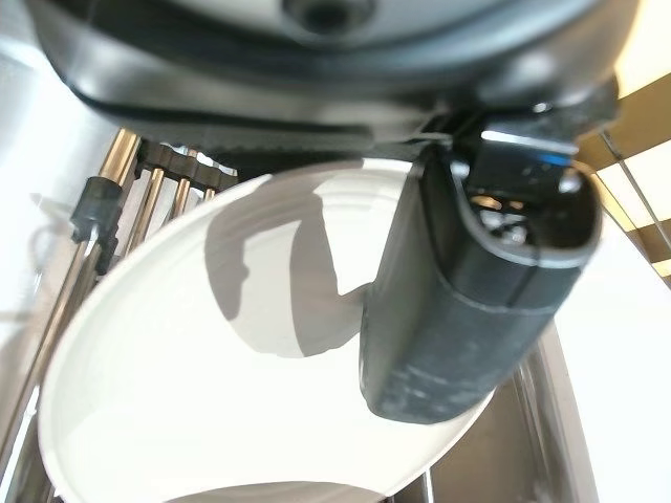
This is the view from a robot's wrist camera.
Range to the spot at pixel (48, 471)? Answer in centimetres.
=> 9.7 cm
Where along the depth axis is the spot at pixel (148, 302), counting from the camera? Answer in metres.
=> 0.103 m
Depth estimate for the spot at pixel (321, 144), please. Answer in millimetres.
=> 73 mm
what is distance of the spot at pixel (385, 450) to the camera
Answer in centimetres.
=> 17.9 cm
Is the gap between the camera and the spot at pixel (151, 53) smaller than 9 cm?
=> yes
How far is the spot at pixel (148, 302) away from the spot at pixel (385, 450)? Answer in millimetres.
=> 146 mm
